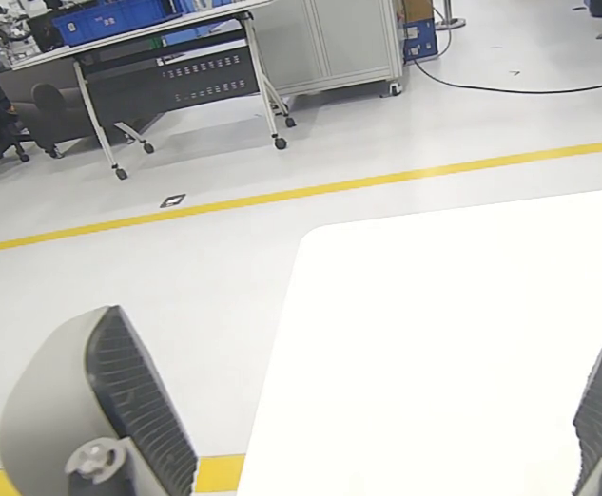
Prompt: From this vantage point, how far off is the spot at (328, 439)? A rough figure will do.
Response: 0.32 m

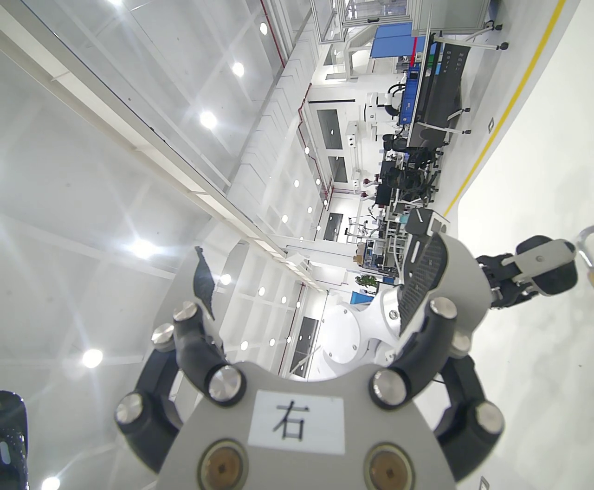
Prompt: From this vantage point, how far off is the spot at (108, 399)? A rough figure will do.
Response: 2.62 m

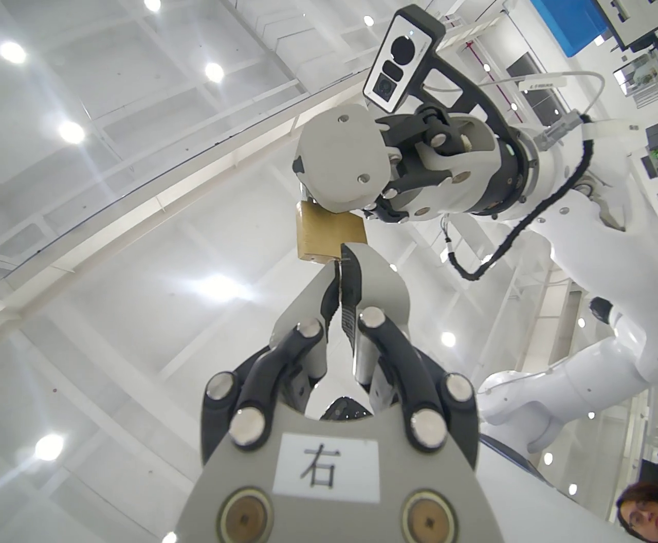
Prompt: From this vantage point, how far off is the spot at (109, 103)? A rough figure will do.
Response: 2.63 m

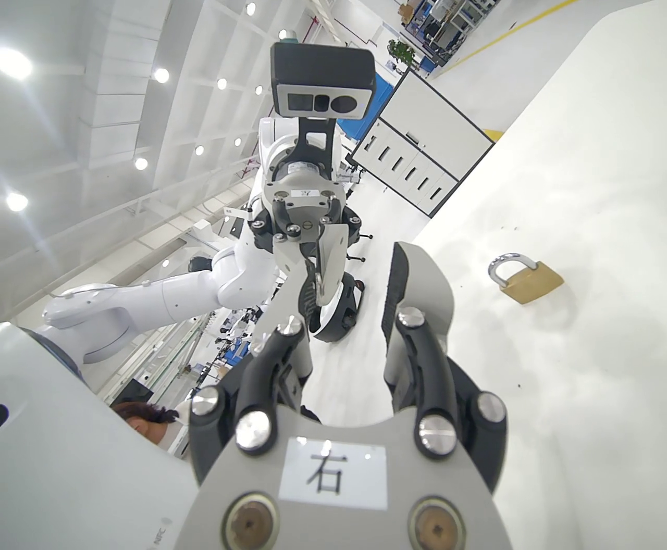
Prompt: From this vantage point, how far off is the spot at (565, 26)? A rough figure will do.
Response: 1.78 m

